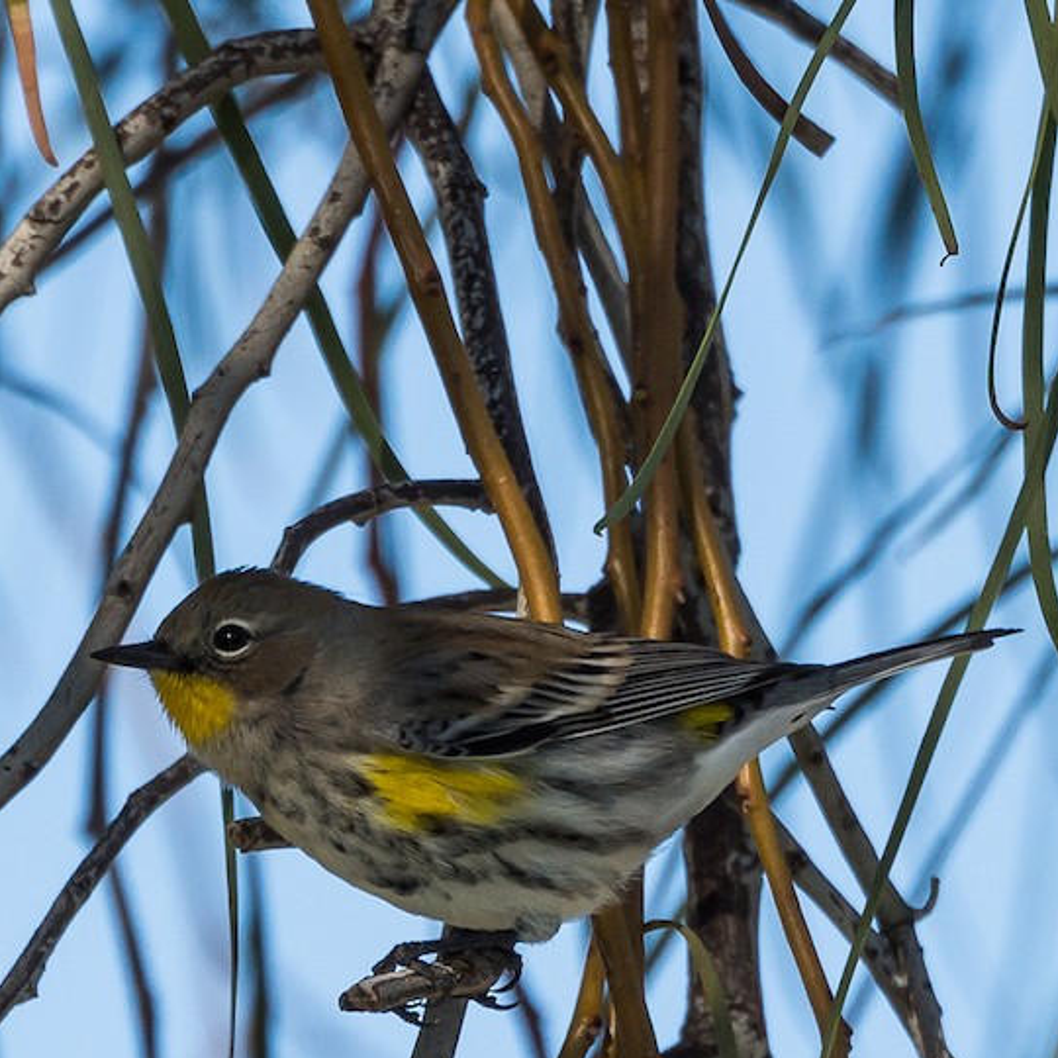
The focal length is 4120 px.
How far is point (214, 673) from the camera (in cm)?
60.3
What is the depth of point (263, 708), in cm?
59.8
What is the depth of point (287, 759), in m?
0.593
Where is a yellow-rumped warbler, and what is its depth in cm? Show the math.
Location: (469, 739)
Endpoints: (100, 655), (982, 647)
Span in pixels = sqrt((982 - 100)^2 + (655 - 647)^2) = 882 px
Real span: about 12.6 cm
Distance = focal length * real span / span in pixels = 4120 * 12.6 / 882 = 58.9 cm
